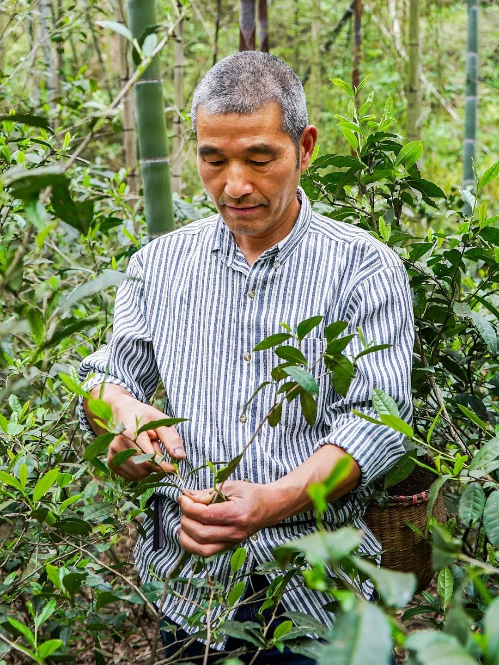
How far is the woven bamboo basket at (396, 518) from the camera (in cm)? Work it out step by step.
Opposite edges: (418, 466), (418, 592)
Actual size ~ 28.4 cm
Size in the image = 592 - 466 = 126 px
Focal length ~ 710 px
Distance from the camera = focal length * actual size / size in the image = 710 * 28.4 / 126 = 160.0 cm
